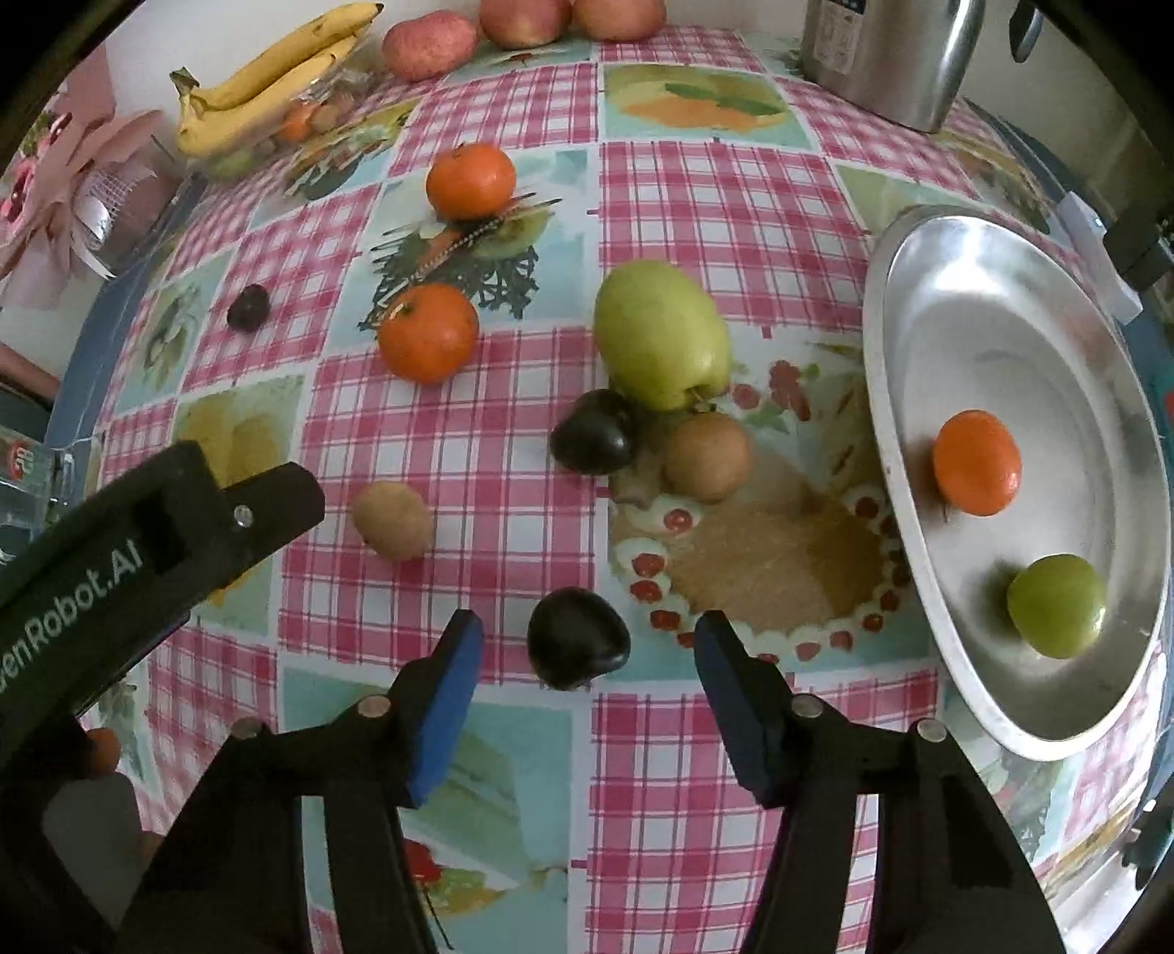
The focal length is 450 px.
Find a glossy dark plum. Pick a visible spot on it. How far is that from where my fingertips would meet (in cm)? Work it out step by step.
Where the fingertips would meet: at (589, 628), depth ≈ 12.9 cm
Glossy dark plum: at (577, 637), depth ≈ 11.5 cm
Ahead = object depth − fingertip depth = 11.5 − 12.9 = -1.4 cm
Right of the fingertips ≈ -0.3 cm
Down from the fingertips ≈ -0.2 cm
Distance = √(ahead² + right² + down²) = √((-1.4)² + (-0.3)² + (-0.2)²) = 1.4 cm
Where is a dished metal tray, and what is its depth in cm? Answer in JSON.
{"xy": [902, 470], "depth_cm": 9.9}
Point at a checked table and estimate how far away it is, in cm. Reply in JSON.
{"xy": [469, 456], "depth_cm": 15.0}
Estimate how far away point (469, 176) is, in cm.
14.7
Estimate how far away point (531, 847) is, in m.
0.12
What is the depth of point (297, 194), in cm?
20.4
